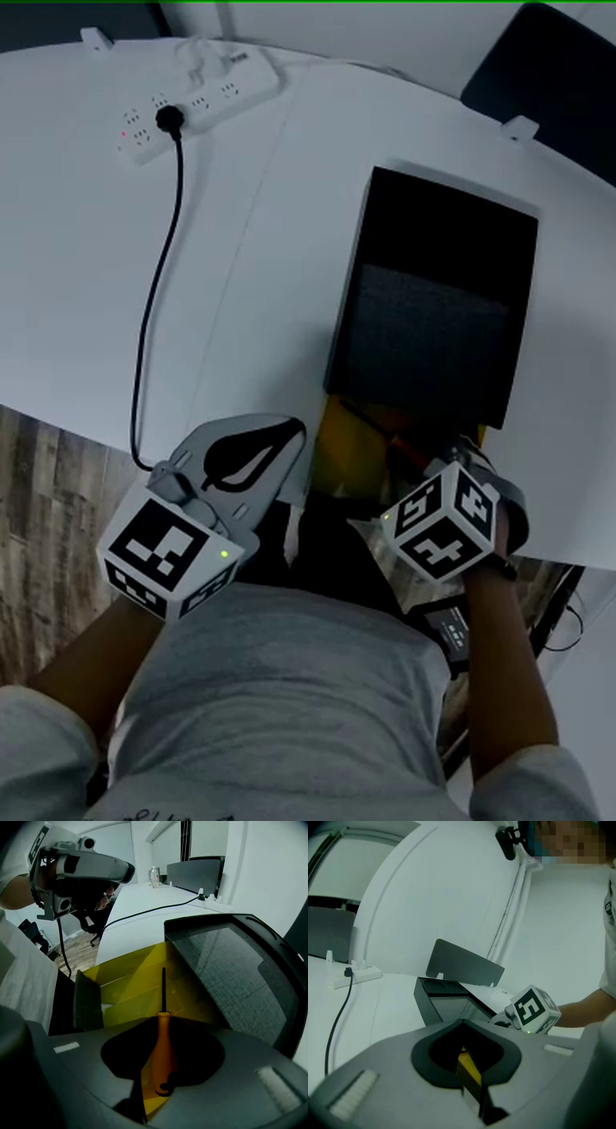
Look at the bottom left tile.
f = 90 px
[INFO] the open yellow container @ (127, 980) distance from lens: 16 cm
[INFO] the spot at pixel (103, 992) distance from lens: 15 cm
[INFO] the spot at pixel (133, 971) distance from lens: 16 cm
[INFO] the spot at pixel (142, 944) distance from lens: 21 cm
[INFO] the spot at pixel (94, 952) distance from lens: 140 cm
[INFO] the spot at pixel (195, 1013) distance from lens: 11 cm
